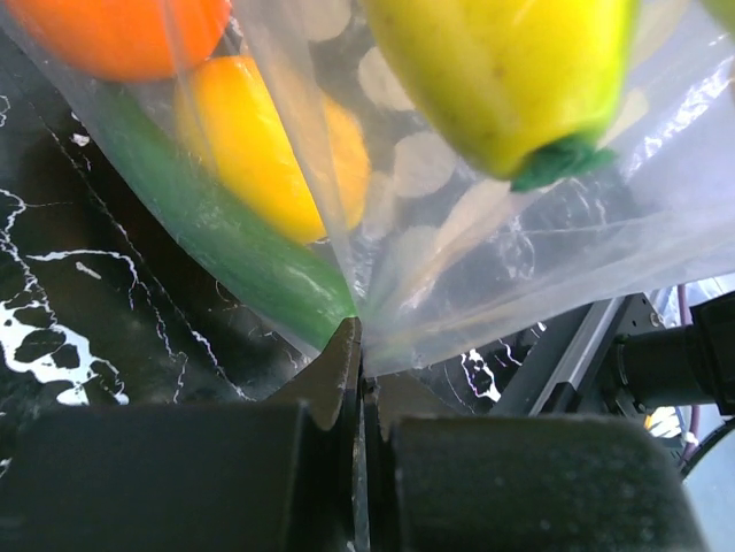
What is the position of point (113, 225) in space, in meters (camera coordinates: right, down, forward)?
(-0.118, -0.025, 0.205)

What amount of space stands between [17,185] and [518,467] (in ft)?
0.756

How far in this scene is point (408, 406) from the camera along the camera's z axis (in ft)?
0.279

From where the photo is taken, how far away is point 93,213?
0.662ft

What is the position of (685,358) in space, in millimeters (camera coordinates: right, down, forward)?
(243, 60, 341)

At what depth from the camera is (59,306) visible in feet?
0.602

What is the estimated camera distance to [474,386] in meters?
0.298

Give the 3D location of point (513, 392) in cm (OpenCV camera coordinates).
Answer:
(10.3, 8.0, 31.7)

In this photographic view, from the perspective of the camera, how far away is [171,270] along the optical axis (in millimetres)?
214

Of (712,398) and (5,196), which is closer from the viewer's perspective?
(5,196)

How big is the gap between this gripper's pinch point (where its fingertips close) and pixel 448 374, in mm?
156

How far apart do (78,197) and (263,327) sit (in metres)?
0.103

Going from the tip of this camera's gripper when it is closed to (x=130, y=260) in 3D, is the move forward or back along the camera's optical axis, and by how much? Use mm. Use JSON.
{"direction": "forward", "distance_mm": 55}

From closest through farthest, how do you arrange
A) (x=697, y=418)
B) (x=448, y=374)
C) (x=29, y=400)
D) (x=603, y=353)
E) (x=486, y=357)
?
(x=29, y=400), (x=448, y=374), (x=486, y=357), (x=603, y=353), (x=697, y=418)

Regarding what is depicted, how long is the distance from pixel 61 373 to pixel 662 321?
0.509m

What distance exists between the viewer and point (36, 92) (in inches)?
8.05

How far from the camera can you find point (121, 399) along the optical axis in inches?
7.30

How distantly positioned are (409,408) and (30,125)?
0.713ft

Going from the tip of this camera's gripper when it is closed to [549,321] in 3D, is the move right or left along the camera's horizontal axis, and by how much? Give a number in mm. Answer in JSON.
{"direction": "right", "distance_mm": 151}

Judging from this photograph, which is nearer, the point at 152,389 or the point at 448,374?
the point at 152,389

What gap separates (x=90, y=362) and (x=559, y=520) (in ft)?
0.657

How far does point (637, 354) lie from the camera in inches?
14.58

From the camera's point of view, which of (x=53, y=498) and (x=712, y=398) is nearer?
(x=53, y=498)

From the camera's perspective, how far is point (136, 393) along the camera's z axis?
189 millimetres

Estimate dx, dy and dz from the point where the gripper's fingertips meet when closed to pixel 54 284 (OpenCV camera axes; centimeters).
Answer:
(-12.9, -1.7, 3.6)

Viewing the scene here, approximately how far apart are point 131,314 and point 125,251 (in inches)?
1.18

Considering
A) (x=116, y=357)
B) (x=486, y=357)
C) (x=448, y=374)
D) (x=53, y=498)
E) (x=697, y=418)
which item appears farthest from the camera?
(x=697, y=418)
